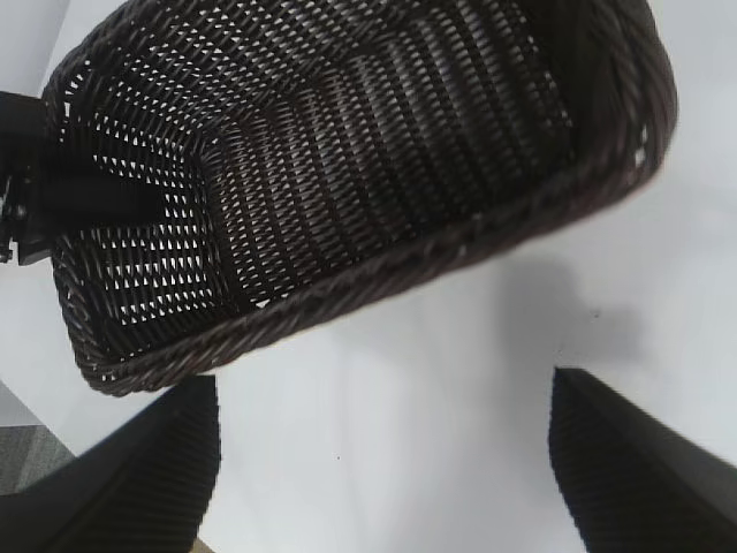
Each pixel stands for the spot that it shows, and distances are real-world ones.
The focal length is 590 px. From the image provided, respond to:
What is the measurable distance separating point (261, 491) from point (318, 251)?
16.5cm

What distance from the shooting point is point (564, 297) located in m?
0.30

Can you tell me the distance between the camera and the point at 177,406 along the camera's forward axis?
4.06 inches

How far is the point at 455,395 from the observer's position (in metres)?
0.33

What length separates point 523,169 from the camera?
31.6 centimetres

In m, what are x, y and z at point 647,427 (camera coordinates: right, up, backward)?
(0.043, -0.025, -0.093)

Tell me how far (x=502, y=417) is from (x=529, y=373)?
2.7 centimetres

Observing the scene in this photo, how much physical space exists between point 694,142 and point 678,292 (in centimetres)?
7.1

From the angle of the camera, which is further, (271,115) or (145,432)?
(271,115)

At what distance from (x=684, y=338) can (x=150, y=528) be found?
0.815 ft

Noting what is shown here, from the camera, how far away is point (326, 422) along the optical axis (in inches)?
14.65

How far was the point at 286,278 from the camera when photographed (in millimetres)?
378

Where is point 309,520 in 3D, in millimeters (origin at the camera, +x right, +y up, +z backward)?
(-39, -158, -370)

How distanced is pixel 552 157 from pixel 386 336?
0.455ft

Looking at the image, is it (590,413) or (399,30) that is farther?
(399,30)

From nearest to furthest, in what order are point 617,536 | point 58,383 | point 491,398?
point 617,536 < point 491,398 < point 58,383

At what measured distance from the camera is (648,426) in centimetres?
9.4

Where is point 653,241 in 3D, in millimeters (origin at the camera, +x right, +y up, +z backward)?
(134, 11, -284)

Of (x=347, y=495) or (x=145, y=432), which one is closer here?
(x=145, y=432)

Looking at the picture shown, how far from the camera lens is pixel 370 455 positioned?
0.35m

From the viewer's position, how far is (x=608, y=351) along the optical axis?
0.28 meters

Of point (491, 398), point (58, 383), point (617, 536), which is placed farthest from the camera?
point (58, 383)

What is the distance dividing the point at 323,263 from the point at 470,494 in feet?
0.52
